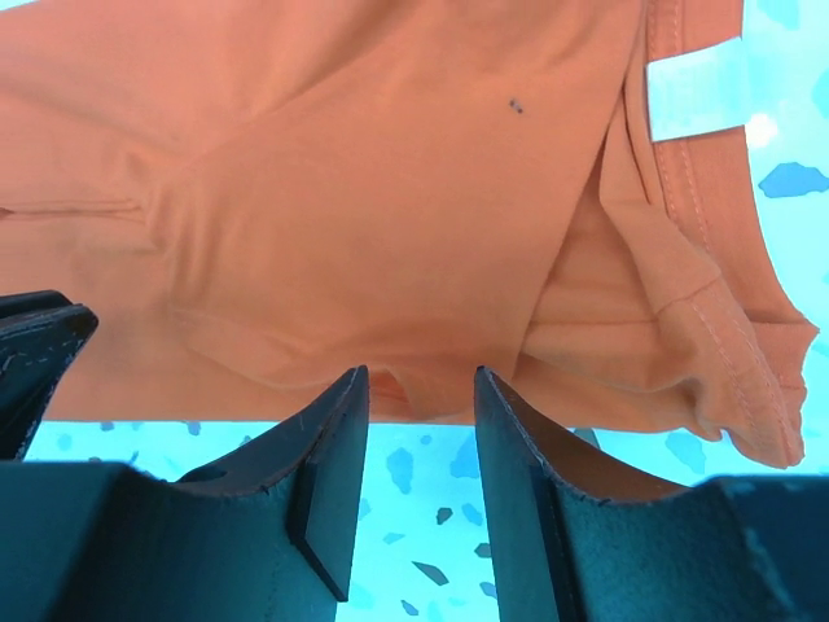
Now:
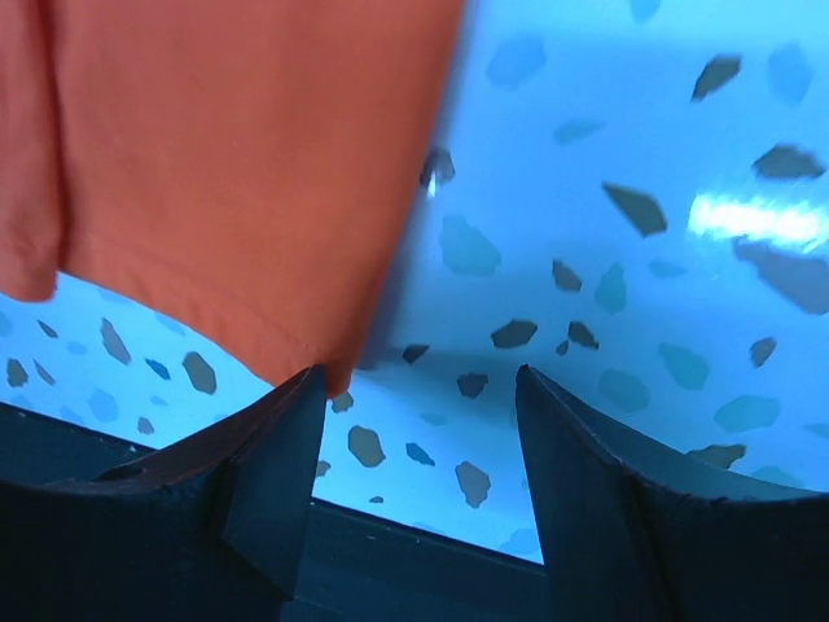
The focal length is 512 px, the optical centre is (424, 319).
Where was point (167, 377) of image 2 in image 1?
out of view
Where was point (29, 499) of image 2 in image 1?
on the gripper
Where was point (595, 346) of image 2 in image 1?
out of view
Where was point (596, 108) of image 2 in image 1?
[399, 528]
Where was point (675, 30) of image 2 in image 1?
[421, 498]
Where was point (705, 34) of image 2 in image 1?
[433, 499]
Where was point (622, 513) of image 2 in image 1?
on the gripper
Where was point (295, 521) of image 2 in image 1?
on the gripper
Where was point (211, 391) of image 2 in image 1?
out of view
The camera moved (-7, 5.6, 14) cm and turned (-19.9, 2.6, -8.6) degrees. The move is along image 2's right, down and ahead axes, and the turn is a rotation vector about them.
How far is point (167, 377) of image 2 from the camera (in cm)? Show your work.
Match in image 1: out of view, so can't triangulate
Depth by eye ~ 20.4 cm
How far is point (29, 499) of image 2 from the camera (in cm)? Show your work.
Match in image 1: it moves with the camera, so can't triangulate
Depth by eye ~ 4.2 cm
